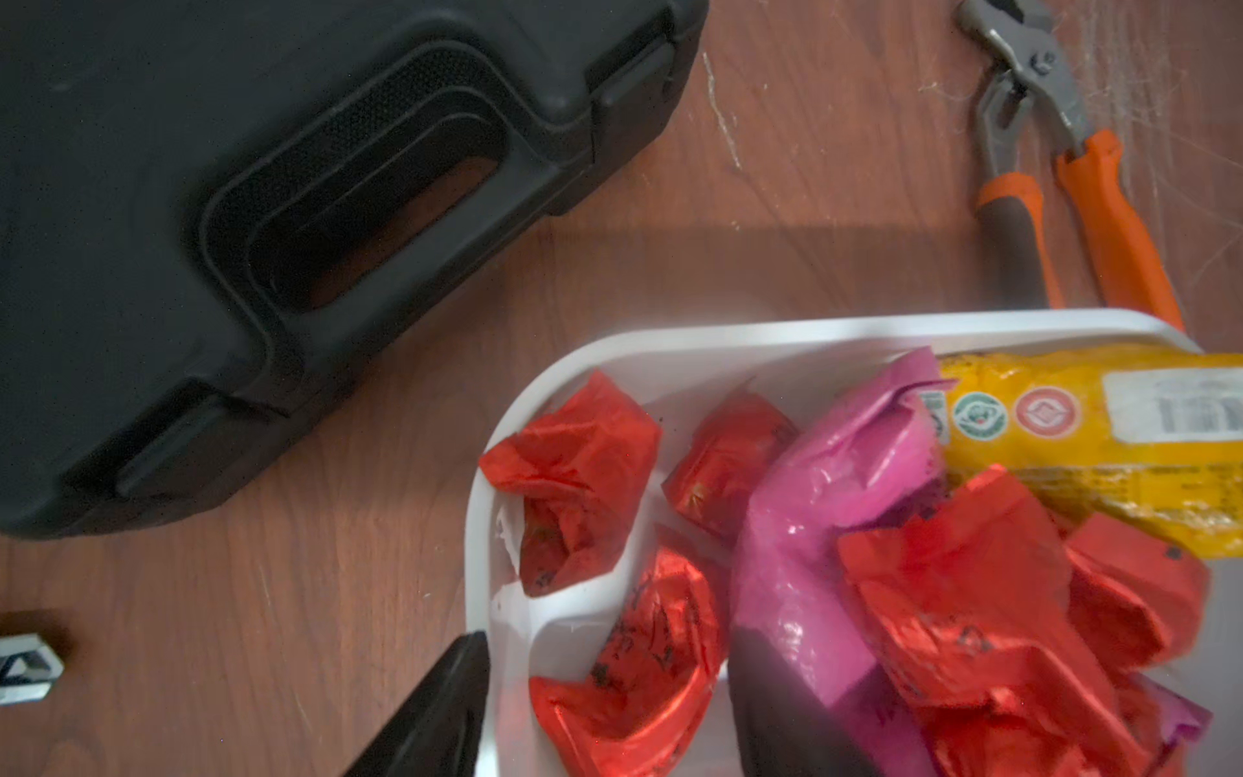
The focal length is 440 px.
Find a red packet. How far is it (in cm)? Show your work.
Location: (576, 462)
Edge pixels: (529, 424), (623, 550)
Size in the image = sqrt((623 - 529)**2 + (550 - 424)**2) = 157 px
Real size ~ 3.9 cm
Distance = focal length * real size / size in the image = 440 * 3.9 / 157 = 10.9 cm
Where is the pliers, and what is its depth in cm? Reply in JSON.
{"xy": [1033, 79], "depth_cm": 20.9}
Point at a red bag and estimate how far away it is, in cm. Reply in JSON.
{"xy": [619, 721], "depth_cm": 14.0}
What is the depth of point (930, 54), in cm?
21.5
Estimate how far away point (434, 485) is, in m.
0.169
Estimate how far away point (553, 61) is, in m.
0.119
